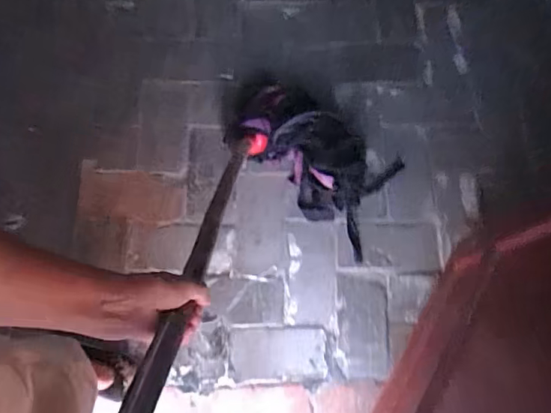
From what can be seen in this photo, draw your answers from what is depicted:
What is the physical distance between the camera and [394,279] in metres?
1.134

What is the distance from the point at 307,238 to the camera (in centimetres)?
115.0

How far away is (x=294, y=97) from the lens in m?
1.154

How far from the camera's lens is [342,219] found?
1.165 meters

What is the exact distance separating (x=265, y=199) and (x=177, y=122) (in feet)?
0.986

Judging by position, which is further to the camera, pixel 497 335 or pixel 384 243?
pixel 384 243

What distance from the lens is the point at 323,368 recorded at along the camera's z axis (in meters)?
1.074

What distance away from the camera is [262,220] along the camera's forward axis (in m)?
1.152

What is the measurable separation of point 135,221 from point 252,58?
60.6 cm

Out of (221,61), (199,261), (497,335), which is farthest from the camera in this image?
(221,61)

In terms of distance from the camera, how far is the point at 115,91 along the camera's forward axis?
1.247 meters

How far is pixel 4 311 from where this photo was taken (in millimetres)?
372

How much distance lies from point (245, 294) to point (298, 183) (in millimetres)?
286

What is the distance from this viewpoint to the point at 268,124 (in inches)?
43.61

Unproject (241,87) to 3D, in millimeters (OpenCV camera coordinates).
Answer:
(-86, -296, 1232)

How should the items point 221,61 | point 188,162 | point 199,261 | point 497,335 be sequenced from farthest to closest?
point 221,61 → point 188,162 → point 497,335 → point 199,261

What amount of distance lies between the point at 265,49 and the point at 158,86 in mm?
365

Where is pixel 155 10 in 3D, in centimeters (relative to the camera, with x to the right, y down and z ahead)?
(-32.9, -53.6, 136.2)

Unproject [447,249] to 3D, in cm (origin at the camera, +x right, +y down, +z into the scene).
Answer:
(40.1, 9.9, 115.2)

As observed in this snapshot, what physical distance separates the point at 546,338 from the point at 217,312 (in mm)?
646

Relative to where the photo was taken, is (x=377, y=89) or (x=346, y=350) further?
(x=377, y=89)

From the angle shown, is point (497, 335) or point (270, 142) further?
point (270, 142)

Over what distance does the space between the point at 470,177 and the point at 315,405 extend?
653mm
